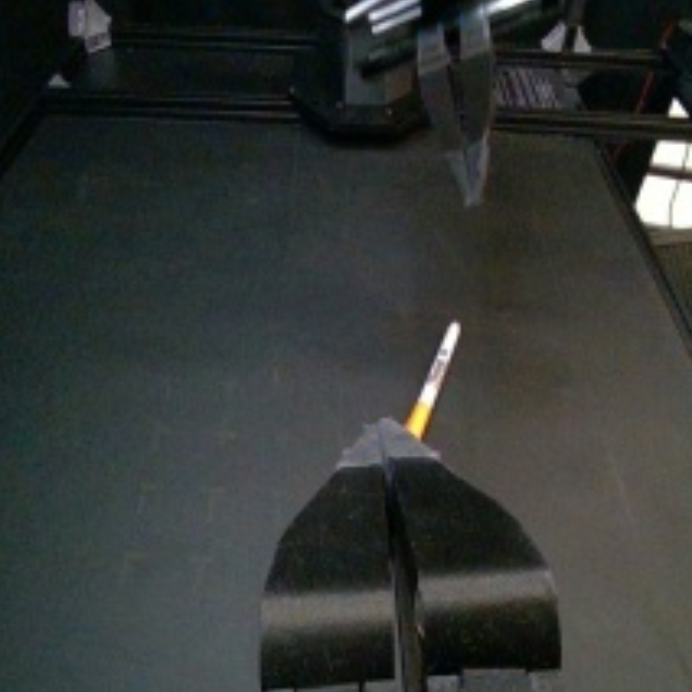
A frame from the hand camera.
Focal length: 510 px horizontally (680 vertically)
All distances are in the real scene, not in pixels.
how far pixel (491, 481) from pixel (181, 504)
No need to be exact.
Answer: Approximately 0.23m.
How far is pixel (181, 504) from where the picture was taken? No need to be exact.
Answer: Close to 0.37m.
Between pixel (491, 481) and pixel (256, 618), which is further from where the shot was taken?
Answer: The more distant is pixel (491, 481).
Please determine whether pixel (60, 497) is closer to the camera than pixel (47, 220). (yes/no)
Answer: yes
Are the camera and pixel (432, 269) more than 0.2m apart? (yes/no)
Answer: yes
How far away does pixel (24, 233) sit from the point where this was shot? No need to be exact.
Answer: About 0.53m from the camera.
